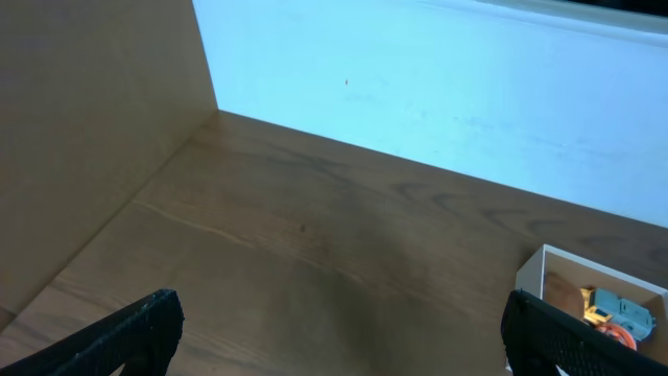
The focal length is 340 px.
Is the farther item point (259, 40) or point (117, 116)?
point (259, 40)

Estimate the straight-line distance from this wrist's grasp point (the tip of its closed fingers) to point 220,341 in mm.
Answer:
517

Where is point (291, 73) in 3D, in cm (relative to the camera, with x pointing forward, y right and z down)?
(77.2, -10.3, -26.2)

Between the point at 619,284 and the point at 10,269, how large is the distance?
965 mm

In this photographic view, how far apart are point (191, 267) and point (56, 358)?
0.60 m

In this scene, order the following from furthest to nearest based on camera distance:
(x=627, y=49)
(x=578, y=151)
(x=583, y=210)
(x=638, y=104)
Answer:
(x=583, y=210) > (x=578, y=151) > (x=638, y=104) > (x=627, y=49)

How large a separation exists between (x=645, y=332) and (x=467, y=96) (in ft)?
1.58

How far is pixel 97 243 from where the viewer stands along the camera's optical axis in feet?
2.08

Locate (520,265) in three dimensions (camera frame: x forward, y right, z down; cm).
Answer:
(65.2, 35.5, 14.9)

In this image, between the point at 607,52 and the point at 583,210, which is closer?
the point at 607,52

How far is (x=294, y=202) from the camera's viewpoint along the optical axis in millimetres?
728

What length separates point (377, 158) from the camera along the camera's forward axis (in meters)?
0.83

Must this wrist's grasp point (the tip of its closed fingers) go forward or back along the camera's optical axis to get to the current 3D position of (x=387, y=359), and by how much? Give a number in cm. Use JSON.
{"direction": "forward", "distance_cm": 43.2}

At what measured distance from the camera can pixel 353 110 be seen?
0.79 metres

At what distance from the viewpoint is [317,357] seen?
52.4 cm

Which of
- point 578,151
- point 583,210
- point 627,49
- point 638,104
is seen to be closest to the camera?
point 627,49

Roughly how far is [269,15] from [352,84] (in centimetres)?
21.8

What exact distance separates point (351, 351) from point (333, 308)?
0.243 ft

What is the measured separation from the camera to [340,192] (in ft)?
2.47

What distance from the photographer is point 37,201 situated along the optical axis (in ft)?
1.73

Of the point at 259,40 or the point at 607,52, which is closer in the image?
the point at 607,52

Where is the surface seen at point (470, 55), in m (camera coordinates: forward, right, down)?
(0.618, 0.244, -0.243)

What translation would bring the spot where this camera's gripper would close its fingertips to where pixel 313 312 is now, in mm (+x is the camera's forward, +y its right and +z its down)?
(476, -38, 176)

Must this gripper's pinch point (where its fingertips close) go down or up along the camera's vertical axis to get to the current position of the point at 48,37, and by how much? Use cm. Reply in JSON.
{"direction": "up", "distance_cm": 25.1}

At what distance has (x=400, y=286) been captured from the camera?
0.61m

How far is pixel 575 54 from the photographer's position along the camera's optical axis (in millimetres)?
561

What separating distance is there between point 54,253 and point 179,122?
36.0 centimetres
